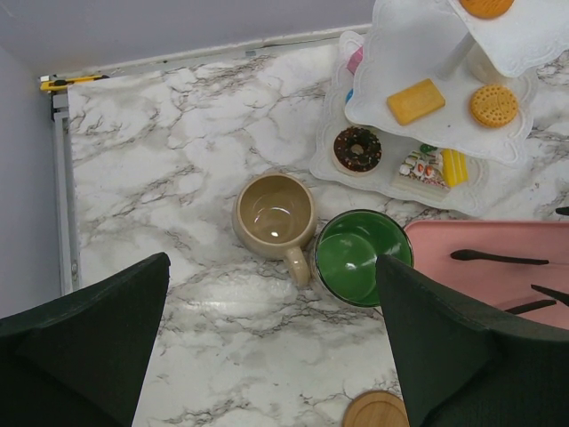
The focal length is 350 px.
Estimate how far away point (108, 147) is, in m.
0.49
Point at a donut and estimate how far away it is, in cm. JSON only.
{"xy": [357, 147], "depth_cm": 48.1}
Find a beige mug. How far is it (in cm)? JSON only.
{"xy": [273, 213], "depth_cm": 45.8}
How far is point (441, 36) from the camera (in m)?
0.39
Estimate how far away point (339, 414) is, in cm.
42.0
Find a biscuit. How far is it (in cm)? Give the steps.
Pixel: (416, 100)
Endpoints: (409, 87), (422, 116)
Size in pixels = √((422 - 409)² + (116 - 87)²) = 32 px
Actual size ≈ 3.5 cm
Distance = focal length · actual size / size in pixels = 350 · 3.5 / 32 = 38.3 cm
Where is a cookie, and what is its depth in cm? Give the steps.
Pixel: (493, 103)
Endpoints: (468, 106), (518, 106)
Size in pixels = 518 - 468 = 50 px
Actual size ≈ 5.2 cm
Distance = focal length · actual size / size in pixels = 350 · 5.2 / 50 = 36.4 cm
